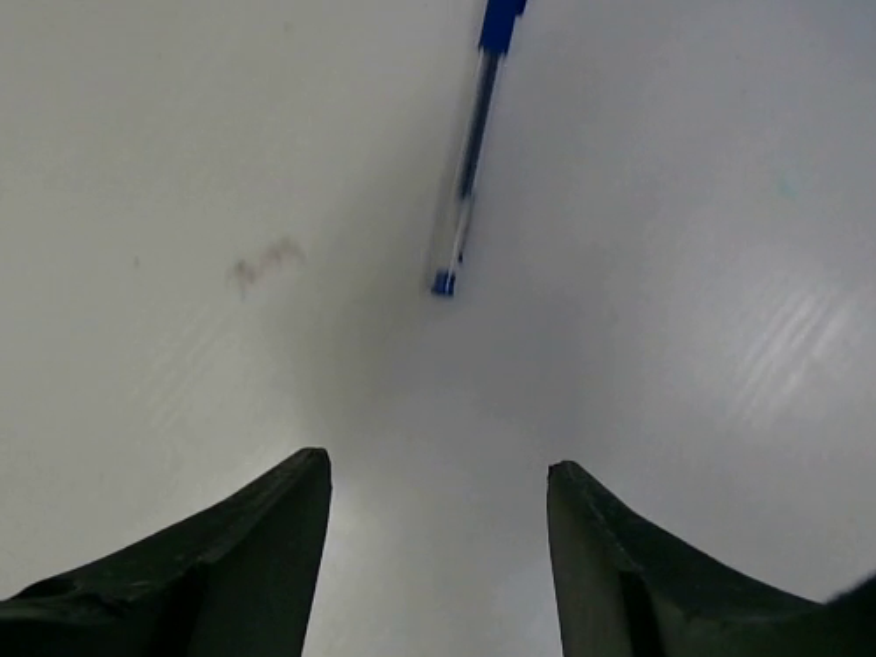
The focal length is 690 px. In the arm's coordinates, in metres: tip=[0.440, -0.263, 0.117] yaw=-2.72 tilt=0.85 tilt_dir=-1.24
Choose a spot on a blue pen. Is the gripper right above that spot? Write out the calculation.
Blue pen: pixel (445, 265)
Where the gripper would land: (421, 431)
Offset right in the image ≈ 0.008 m
Offset up in the image ≈ 0.059 m
Image right, in the arm's axes = (cos(yaw), sin(yaw)) = (cos(-2.72), sin(-2.72)) = (-0.912, -0.409)
Image up, in the arm's axes = (-sin(yaw), cos(yaw)) = (0.409, -0.912)
Move = offset right × image right + offset up × image up = 0.008 × (-0.912, -0.409) + 0.059 × (0.409, -0.912) = (0.017, -0.057) m
New position = tip + move = (0.440, -0.263) + (0.017, -0.057) = (0.457, -0.320) m
Distance to move = √(0.017² + (-0.057)²) = 0.059 m
Lined up (within 0.02 m)? 0.059 ≥ 0.02, so no
